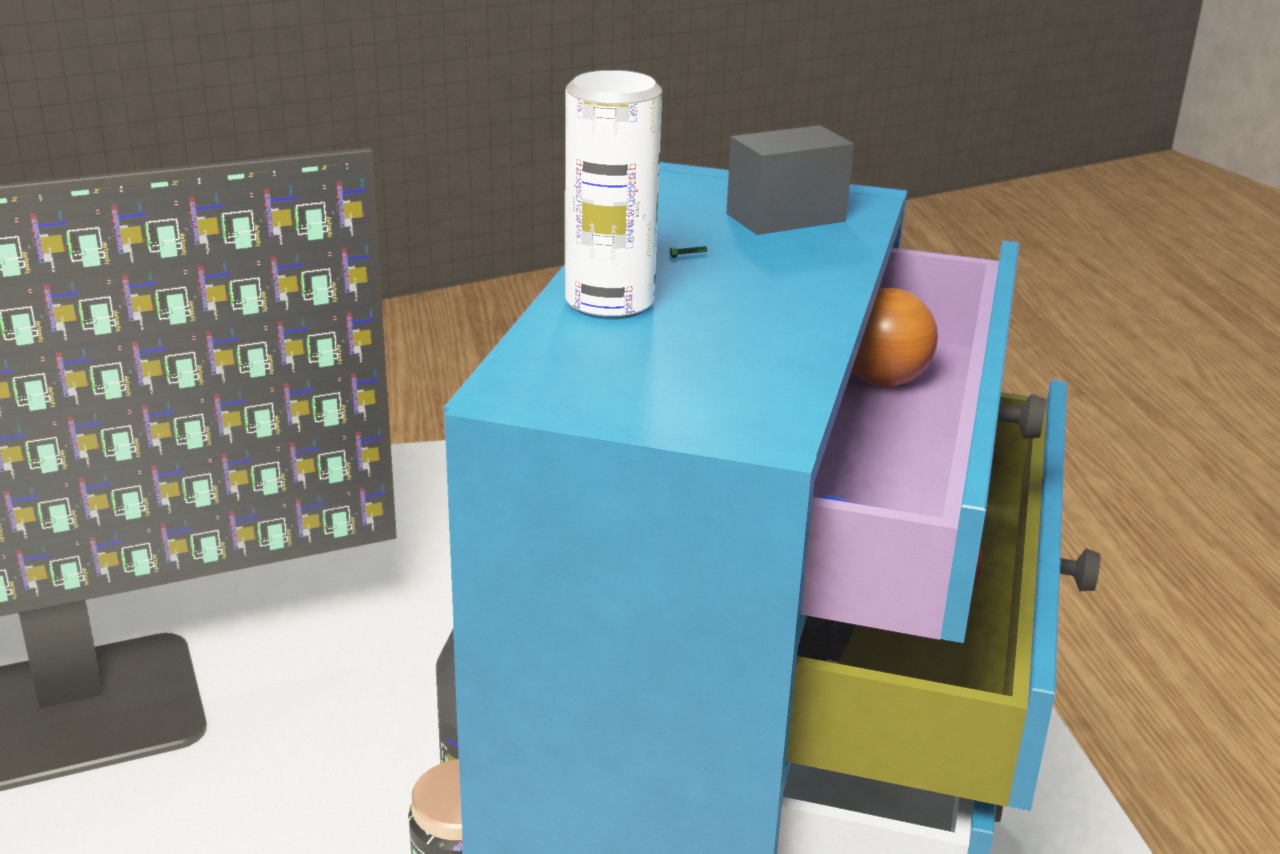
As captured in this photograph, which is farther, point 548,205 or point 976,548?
point 548,205

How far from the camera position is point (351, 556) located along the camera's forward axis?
1.565 metres

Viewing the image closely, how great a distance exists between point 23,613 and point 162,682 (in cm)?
14.7

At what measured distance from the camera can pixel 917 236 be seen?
414.5 cm

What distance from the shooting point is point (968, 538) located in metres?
0.726

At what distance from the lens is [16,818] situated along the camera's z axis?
1214 millimetres

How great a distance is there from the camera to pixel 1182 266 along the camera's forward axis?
4003 mm

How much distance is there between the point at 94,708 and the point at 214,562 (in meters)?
0.175

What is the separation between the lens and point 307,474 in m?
1.307

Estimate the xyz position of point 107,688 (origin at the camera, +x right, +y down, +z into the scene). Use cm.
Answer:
(-49.1, 24.1, 134.8)

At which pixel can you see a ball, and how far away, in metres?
(896, 339), 0.963 metres

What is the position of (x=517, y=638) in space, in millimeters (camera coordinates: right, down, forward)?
(-67, 116, 800)

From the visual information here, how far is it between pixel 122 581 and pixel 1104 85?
13.262 ft

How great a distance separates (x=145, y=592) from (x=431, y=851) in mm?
600

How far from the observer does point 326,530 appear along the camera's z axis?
1.341m

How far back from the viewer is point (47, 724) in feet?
4.272

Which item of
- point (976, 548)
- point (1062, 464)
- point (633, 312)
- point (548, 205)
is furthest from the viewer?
point (548, 205)

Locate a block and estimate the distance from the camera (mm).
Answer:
(789, 179), 968 mm

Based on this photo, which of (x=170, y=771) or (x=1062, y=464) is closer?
(x=1062, y=464)
